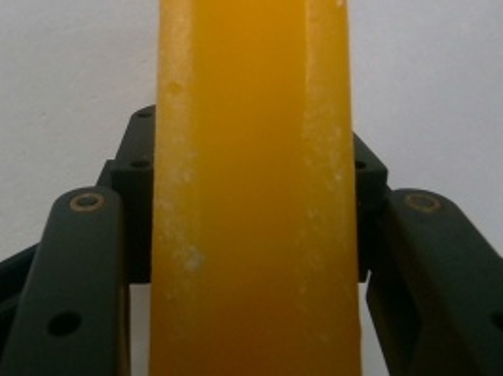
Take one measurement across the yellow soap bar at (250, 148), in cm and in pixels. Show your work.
Actual size ≈ 3.5 cm
Edges: (156, 148), (352, 148)
Size in the image = 352 − 156 = 196 px
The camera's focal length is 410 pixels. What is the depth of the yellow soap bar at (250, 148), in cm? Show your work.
Distance from the camera = focal length × actual size ÷ size in the image = 410 × 3.5 ÷ 196 = 7.3 cm
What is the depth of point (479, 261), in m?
0.062
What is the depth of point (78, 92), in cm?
12.8
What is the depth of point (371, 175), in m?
0.081
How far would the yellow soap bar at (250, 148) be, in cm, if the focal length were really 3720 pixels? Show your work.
Distance from the camera = focal length × actual size ÷ size in the image = 3720 × 3.5 ÷ 196 = 66.4 cm
